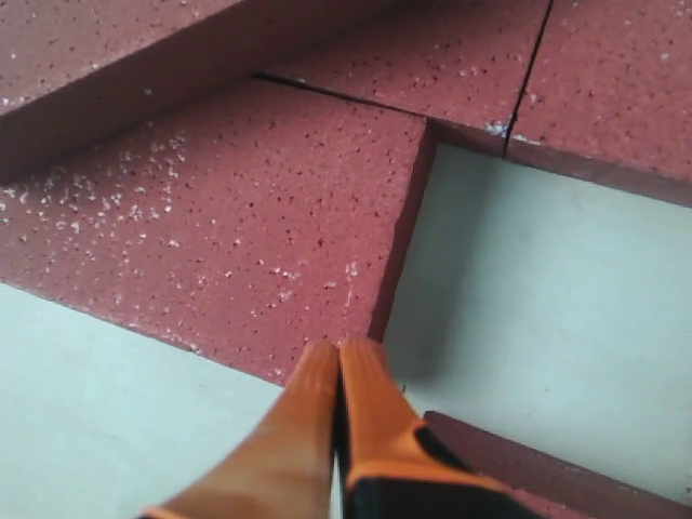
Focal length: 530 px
The camera is separated from the spot at [643, 220] by 9 inches.
Along the camera's viewing axis, the spot at [446, 95] is 8 inches out.
The distance between the lens and the spot at [554, 464] is 9 inches.
The spot at [471, 466] sits 8 inches from the camera.
Looking through the camera, the spot at [384, 49] is about 8 inches away.
The distance separating the spot at [554, 464] and the spot at [446, 95] is roughly 6 inches.
Looking through the camera, the spot at [359, 194] is about 8 inches away.
Along the camera's viewing axis, the spot at [688, 180] is 7 inches out.
